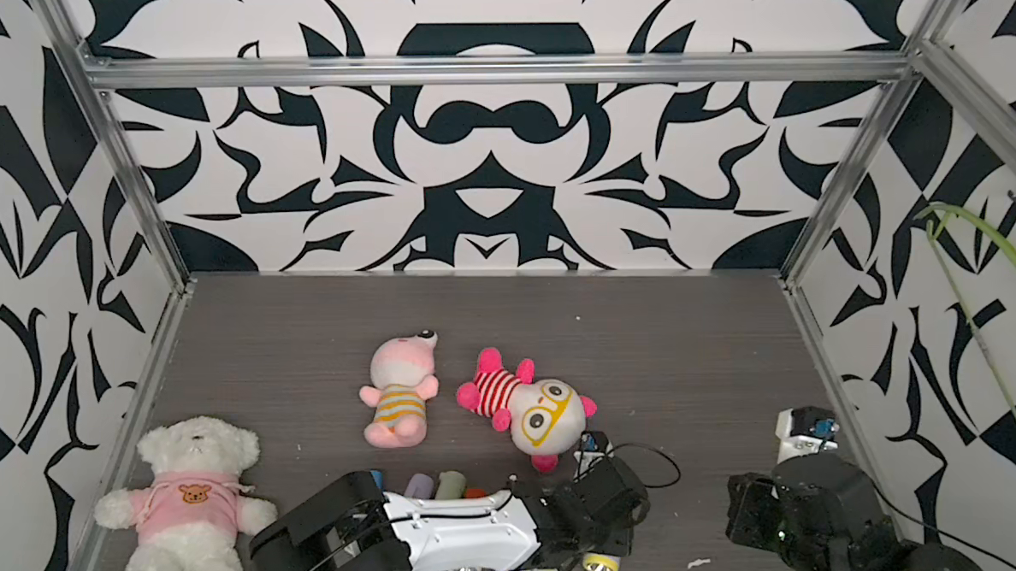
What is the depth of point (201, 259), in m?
1.24
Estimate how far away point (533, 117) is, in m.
1.02
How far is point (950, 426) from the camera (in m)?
0.89
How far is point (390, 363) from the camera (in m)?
1.01
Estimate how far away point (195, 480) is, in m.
0.86
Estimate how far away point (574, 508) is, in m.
0.69
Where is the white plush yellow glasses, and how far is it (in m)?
(544, 418), 0.943 m
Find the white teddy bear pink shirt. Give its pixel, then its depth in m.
(189, 520), 0.839 m
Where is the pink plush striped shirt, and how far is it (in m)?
(403, 367), 1.006 m
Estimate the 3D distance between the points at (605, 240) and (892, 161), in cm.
45.9
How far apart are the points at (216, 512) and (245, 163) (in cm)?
56.5
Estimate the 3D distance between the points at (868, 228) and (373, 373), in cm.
84.1
